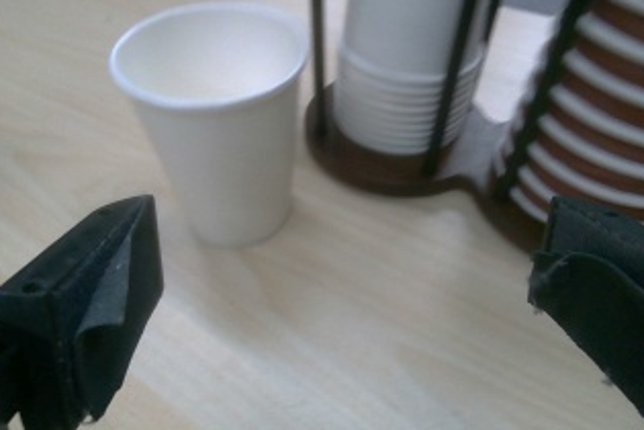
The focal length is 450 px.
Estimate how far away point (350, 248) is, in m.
0.21
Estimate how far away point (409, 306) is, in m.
0.19
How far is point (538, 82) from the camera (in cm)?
17.3
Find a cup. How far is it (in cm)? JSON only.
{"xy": [215, 113], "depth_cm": 14.6}
